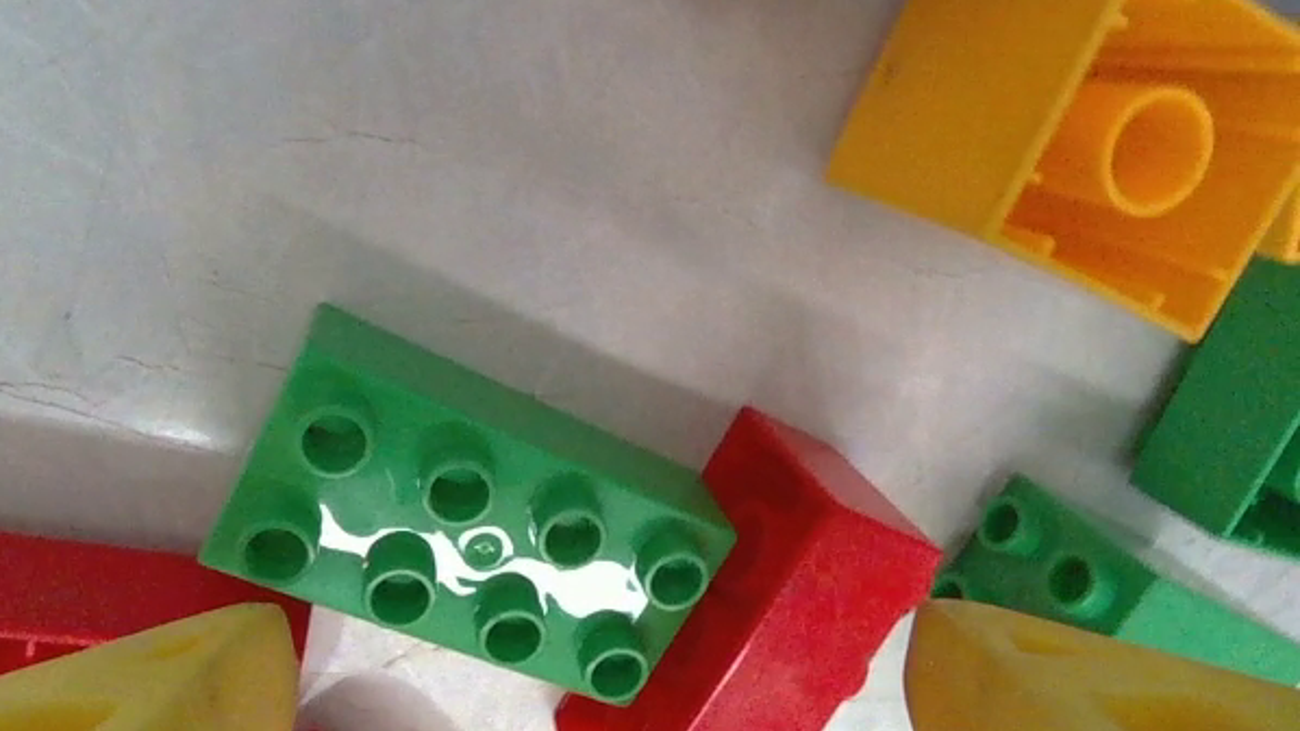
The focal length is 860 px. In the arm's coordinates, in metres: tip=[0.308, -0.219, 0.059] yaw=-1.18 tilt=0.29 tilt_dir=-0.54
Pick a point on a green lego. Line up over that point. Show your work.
Green lego: at (414, 497)
Going straight down, the gripper lands at: (564, 558)
Offset right in the image ≈ -0.018 m
Offset up in the image ≈ 0.009 m
Image right, in the arm's axes = (cos(yaw), sin(yaw)) = (cos(-1.18), sin(-1.18)) = (0.381, -0.925)
Image up, in the arm's axes = (-sin(yaw), cos(yaw)) = (0.925, 0.381)
Move = offset right · image right + offset up · image up = -0.018 · (0.381, -0.925) + 0.009 · (0.925, 0.381) = (0.001, 0.020) m
Target = tip + move = (0.308, -0.219) + (0.001, 0.020) = (0.309, -0.199) m
Length of the move = √(0.001² + 0.020²) = 0.02002 m
Lined up already (within 0.02 m)? 0.02002 ≥ 0.02, so no
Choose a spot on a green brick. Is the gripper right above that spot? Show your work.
Green brick: at (1220, 453)
Going straight down, the gripper lands at: (564, 558)
Offset right in the image ≈ 0.107 m
Offset up in the image ≈ 0.002 m
Image right, in the arm's axes = (cos(yaw), sin(yaw)) = (cos(-1.18), sin(-1.18)) = (0.381, -0.925)
Image up, in the arm's axes = (-sin(yaw), cos(yaw)) = (0.925, 0.381)
Move = offset right · image right + offset up · image up = 0.107 · (0.381, -0.925) + 0.002 · (0.925, 0.381) = (0.043, -0.098) m
Target = tip + move = (0.308, -0.219) + (0.043, -0.098) = (0.351, -0.317) m
Length of the move = √(0.043² + (-0.098)²) = 0.107 m
Lined up (within 0.02 m)? 0.107 ≥ 0.02, so no
